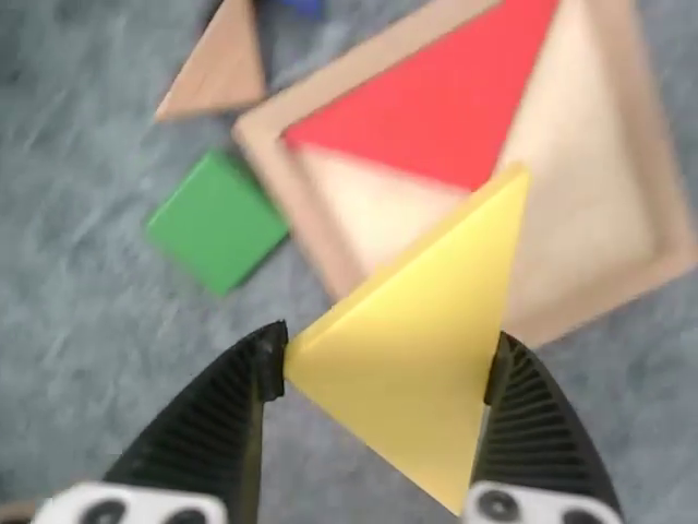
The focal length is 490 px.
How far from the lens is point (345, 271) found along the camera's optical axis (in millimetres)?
169

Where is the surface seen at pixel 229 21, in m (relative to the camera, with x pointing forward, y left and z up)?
(0.142, 0.038, 0.069)

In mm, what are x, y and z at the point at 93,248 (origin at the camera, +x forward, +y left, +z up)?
(167, 90, 5)

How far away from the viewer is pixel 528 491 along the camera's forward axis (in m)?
0.075

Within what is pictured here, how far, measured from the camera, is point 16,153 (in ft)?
0.511

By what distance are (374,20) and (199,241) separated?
0.089m

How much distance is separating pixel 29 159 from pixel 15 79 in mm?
24

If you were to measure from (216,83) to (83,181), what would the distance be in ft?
0.184

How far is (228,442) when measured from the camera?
0.087 m

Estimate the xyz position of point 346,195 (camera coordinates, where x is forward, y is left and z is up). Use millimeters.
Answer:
(168, 5, 23)

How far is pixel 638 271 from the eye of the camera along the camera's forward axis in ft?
0.594

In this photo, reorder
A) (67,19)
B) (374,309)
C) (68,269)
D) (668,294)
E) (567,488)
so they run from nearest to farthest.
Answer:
(567,488) < (374,309) < (67,19) < (68,269) < (668,294)

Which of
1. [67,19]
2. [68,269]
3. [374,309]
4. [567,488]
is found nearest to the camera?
[567,488]

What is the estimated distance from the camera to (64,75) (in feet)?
0.492

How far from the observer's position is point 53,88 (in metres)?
0.151

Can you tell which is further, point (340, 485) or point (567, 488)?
point (340, 485)

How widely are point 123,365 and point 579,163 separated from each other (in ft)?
0.584

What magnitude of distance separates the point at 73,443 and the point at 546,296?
190 mm

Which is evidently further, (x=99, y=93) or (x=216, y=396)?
(x=99, y=93)

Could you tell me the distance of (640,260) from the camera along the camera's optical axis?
18.3 centimetres

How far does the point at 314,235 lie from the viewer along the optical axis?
0.164 metres

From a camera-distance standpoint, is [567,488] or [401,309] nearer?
[567,488]

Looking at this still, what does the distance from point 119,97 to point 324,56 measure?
0.065 m
